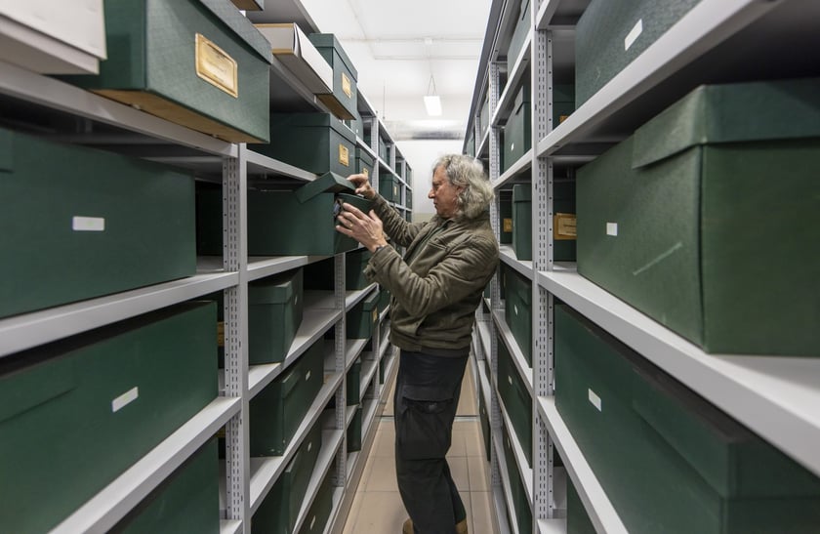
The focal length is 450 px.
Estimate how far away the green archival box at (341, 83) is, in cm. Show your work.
Opposite edges: (329, 33), (345, 120)
Physical size ≈ 35.0 cm
Apparent size = √((345 − 329)² + (120 − 33)²) = 88 px
Distance = focal length × physical size / apparent size = 450 × 35.0 / 88 = 179.0 cm
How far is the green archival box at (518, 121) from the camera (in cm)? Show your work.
Opposite edges: (528, 82), (504, 171)
Physical size ≈ 34.2 cm
Apparent size = √((528 − 504)² + (171 − 82)²) = 92 px
Distance = focal length × physical size / apparent size = 450 × 34.2 / 92 = 167.3 cm
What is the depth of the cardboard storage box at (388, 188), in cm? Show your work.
Opposite edges: (389, 173), (390, 202)
Physical size ≈ 26.4 cm
Apparent size = √((390 − 389)² + (202 − 173)²) = 29 px
Distance = focal length × physical size / apparent size = 450 × 26.4 / 29 = 409.7 cm
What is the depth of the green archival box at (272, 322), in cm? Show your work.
Opposite edges: (278, 273), (278, 362)
Physical size ≈ 26.9 cm
Apparent size = 362 − 273 = 89 px
Distance = focal length × physical size / apparent size = 450 × 26.9 / 89 = 136.0 cm
